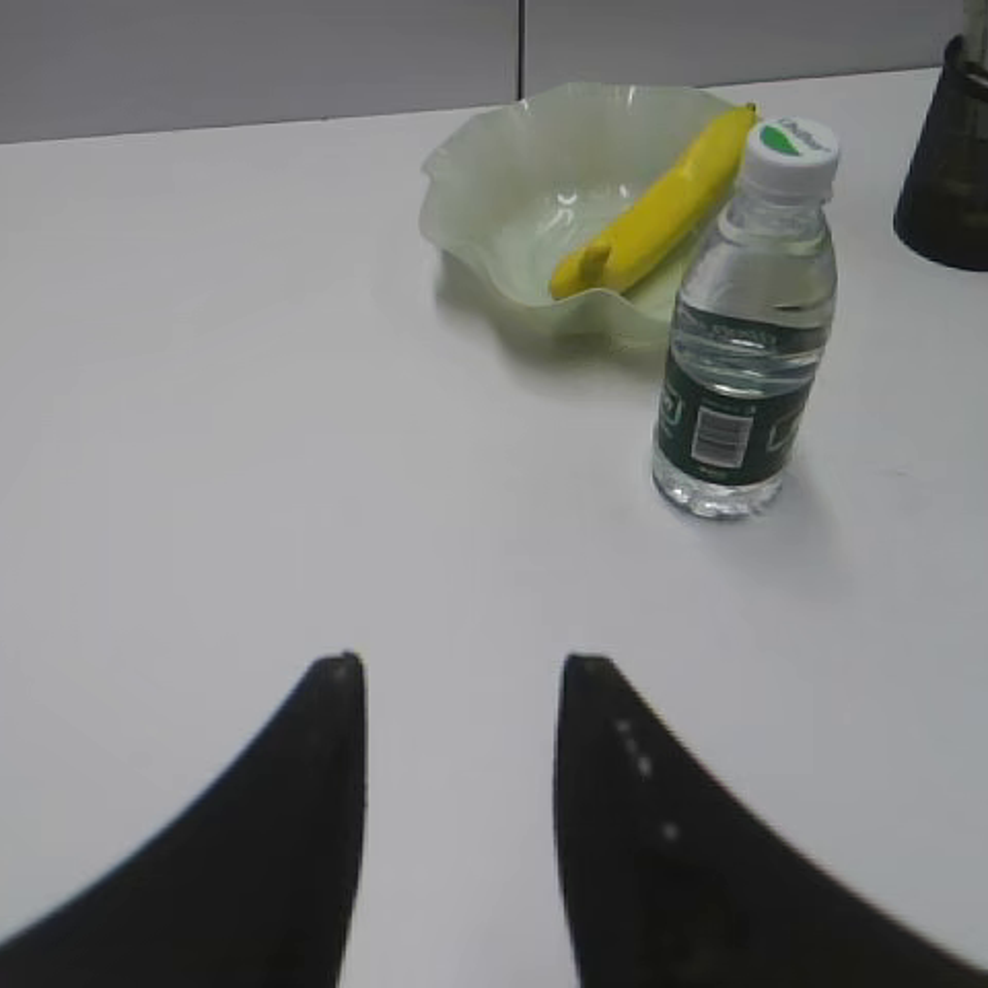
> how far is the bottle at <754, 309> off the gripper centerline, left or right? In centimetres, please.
11.0 to the right
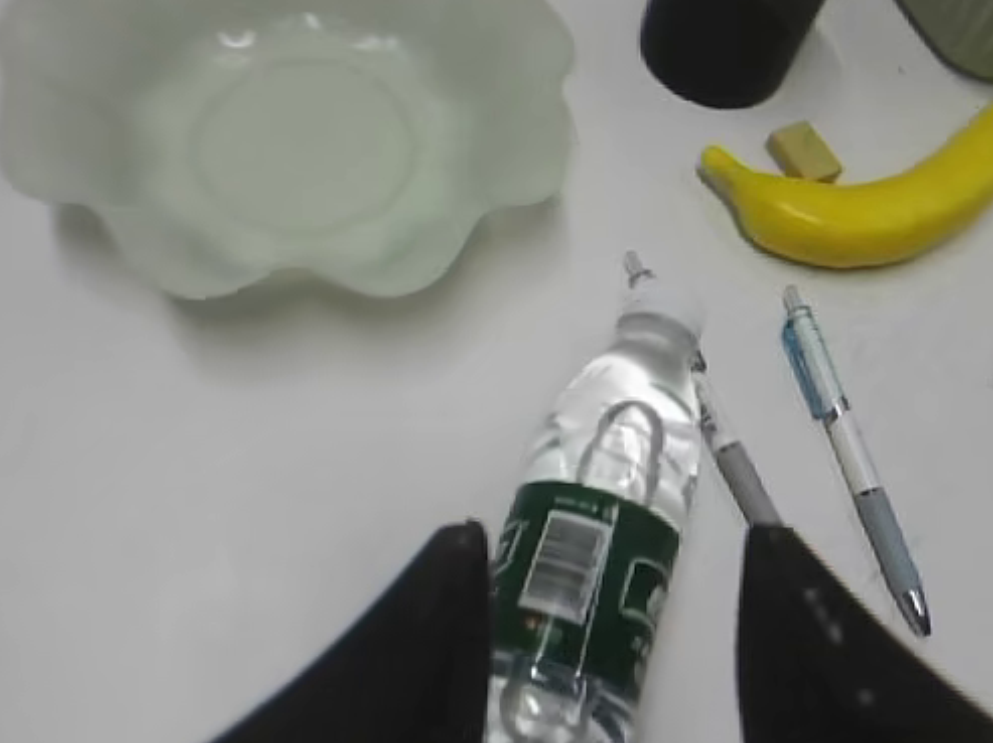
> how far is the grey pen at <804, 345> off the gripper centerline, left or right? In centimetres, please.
8.3 to the right
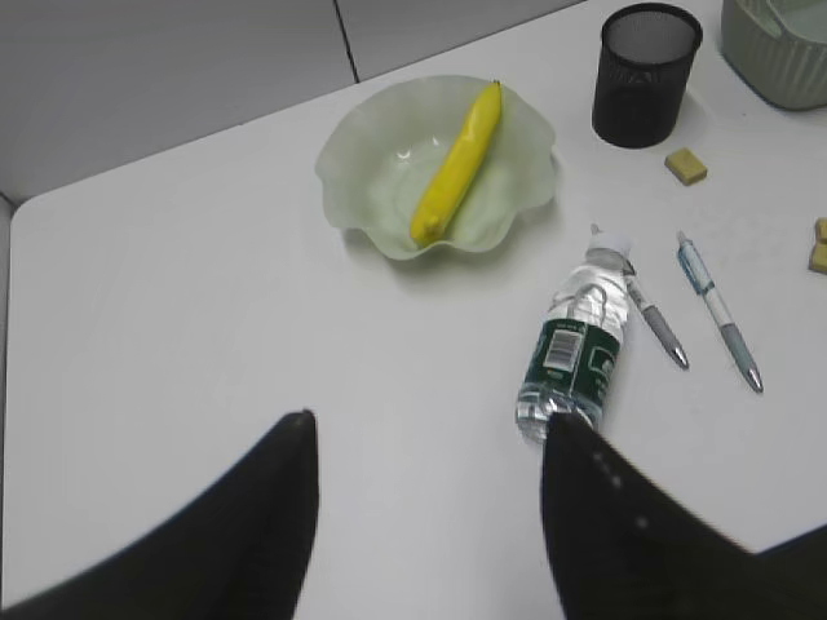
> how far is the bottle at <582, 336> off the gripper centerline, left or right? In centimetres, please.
11.6 to the right
